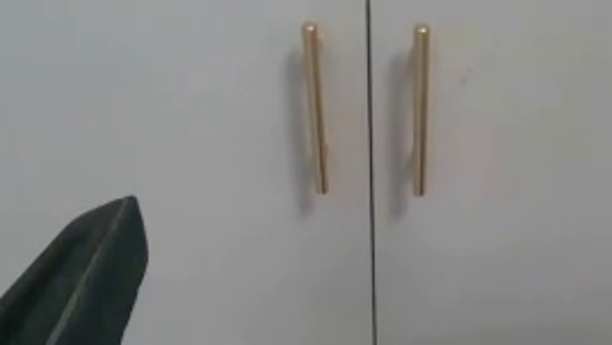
[INFO] distance from camera to pixel (97, 149): 66.0 cm
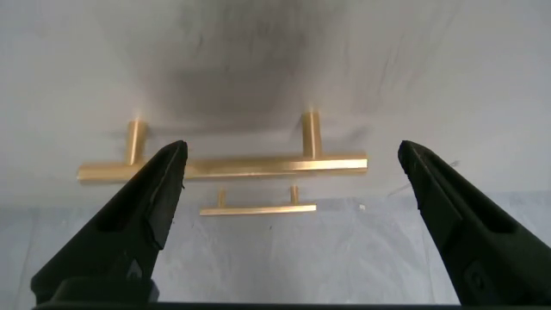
[INFO] distance from camera to pixel (432, 275): 50.5 cm
